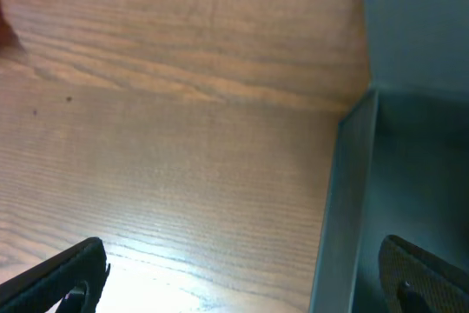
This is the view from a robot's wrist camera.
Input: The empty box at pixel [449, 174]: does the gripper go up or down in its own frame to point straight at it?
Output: down
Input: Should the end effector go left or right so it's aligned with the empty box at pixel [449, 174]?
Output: right
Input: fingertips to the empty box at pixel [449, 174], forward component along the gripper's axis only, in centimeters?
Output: 14.5
